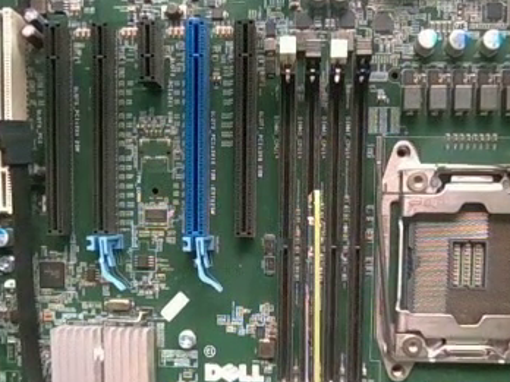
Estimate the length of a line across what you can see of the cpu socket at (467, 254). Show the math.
Actual size ≈ 8.3 cm
Edge pixels: (465, 362), (470, 166)
Apparent size = sqrt((470 - 465)^2 + (362 - 166)^2) = 196 px
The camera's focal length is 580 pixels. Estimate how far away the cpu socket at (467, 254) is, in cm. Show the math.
Depth = focal length * actual size / apparent size = 580 * 8.3 / 196 = 24.6 cm
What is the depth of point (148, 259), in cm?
25.5
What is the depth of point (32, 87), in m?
0.253
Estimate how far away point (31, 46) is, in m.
0.251
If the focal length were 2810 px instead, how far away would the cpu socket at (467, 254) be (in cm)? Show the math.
Depth = focal length * actual size / apparent size = 2810 * 8.3 / 196 = 119.0 cm
